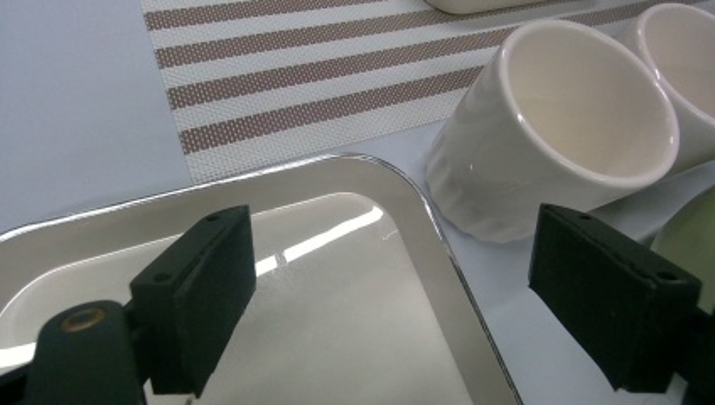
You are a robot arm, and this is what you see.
**Question:** Please report the distance between the lens and the spot at pixel <117, 367>. Give it in centimeters. Roughly is fine. Spell it out.
**Answer:** Five centimetres

**Question:** Next, the distance between the spot at pixel <152, 64> and the spot at pixel <117, 367>. Give it in centimeters. Roughly is fine. Spell it out.
**Answer:** Fifteen centimetres

**Question:** What's the z-distance of the spot at pixel <321, 213> from the camera? Give it in centimeters. Roughly is fine. Spell it out.
**Answer:** Fifteen centimetres

**Question:** Identify whichever of the spot at pixel <107, 296> and the spot at pixel <201, 78> lies farther from the camera.
**Answer:** The spot at pixel <201, 78>

